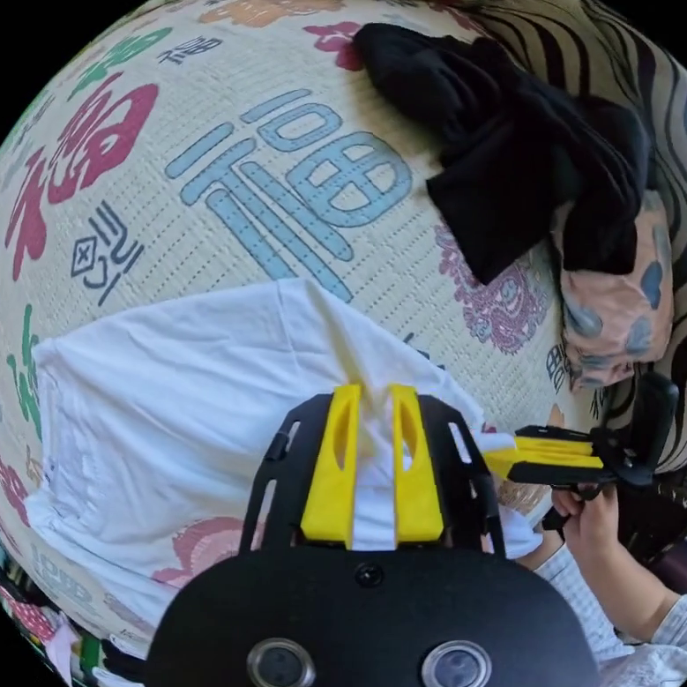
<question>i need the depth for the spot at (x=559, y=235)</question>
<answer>23.1 cm.</answer>
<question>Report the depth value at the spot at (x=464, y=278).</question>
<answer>22.7 cm.</answer>
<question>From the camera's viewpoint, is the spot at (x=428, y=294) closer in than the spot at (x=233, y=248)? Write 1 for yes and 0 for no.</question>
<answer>0</answer>
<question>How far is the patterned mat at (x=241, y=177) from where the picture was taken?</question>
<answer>17.5 cm.</answer>
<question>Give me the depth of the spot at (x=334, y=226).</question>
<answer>19.4 cm.</answer>
